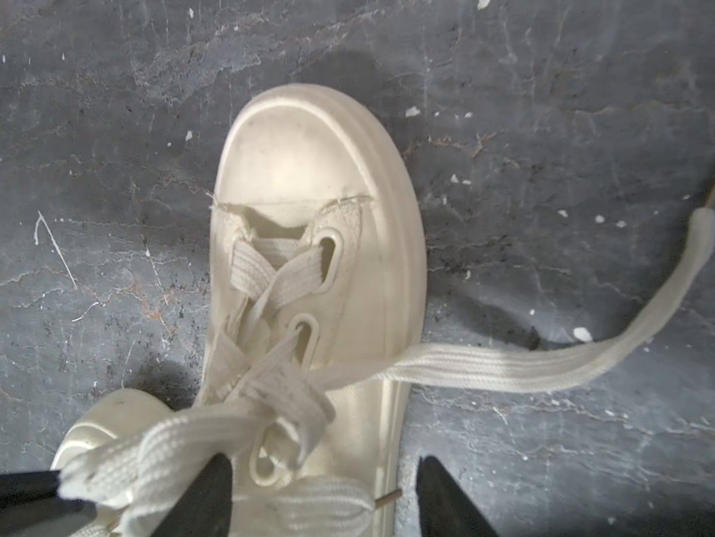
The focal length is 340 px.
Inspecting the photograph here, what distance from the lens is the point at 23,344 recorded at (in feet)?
0.848

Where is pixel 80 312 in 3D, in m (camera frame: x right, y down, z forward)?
(-0.209, 0.031, 0.239)

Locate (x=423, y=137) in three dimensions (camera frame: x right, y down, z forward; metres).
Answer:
(0.031, -0.059, 0.172)

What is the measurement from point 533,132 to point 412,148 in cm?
5.2

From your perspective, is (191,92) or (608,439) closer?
(608,439)

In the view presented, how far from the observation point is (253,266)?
15.2 centimetres

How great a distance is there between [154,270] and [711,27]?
29.4cm

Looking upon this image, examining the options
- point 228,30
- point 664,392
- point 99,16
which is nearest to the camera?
point 664,392

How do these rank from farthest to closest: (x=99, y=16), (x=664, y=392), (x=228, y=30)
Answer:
(x=99, y=16) > (x=228, y=30) > (x=664, y=392)

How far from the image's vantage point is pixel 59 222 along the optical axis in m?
0.242

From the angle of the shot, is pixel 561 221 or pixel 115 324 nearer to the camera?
pixel 561 221

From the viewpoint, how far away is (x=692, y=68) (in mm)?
146

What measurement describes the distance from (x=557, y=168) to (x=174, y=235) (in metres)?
0.214

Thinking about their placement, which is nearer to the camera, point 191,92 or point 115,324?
point 191,92

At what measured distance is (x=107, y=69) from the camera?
22.4 cm

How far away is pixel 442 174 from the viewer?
0.558ft

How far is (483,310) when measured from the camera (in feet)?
0.549

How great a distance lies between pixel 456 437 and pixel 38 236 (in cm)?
32.5

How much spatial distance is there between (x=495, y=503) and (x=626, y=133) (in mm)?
163

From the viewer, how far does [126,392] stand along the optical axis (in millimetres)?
205

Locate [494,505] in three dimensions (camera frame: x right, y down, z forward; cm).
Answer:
(6.5, 10.6, 16.8)

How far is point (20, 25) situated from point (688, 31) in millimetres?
413

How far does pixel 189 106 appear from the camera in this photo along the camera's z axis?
0.208 meters
